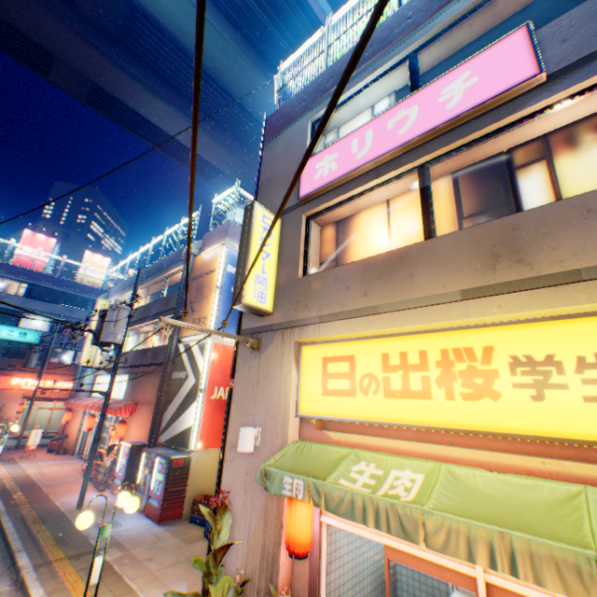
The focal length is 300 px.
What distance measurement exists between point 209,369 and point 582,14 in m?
13.5

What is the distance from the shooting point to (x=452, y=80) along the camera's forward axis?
202 inches

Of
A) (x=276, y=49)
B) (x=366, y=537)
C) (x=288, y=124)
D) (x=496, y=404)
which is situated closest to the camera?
(x=496, y=404)

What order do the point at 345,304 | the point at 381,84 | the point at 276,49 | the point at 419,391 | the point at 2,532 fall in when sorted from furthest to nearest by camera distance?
1. the point at 276,49
2. the point at 2,532
3. the point at 381,84
4. the point at 345,304
5. the point at 419,391

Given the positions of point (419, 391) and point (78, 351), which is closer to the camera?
point (419, 391)

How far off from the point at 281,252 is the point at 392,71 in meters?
4.73

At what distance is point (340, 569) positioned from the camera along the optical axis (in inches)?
209

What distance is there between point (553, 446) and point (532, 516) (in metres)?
1.05

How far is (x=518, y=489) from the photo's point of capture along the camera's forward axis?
3193 millimetres

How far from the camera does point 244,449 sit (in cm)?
554

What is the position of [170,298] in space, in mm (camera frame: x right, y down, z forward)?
(-7379, 27, 17172)

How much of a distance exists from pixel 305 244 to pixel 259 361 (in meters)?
2.82

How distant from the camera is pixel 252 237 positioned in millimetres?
6672

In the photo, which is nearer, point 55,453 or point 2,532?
point 2,532

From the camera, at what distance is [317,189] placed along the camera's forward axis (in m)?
6.72

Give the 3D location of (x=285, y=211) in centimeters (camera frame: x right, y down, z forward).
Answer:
(-32, -221, 755)

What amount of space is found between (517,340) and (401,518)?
249 centimetres

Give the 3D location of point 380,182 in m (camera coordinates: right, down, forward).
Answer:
(1.61, -2.29, 5.90)

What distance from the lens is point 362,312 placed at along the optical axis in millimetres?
5172

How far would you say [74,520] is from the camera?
10.1 m

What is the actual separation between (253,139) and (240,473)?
26.9m

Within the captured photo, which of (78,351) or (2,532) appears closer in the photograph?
(2,532)

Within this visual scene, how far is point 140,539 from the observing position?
29.9 ft
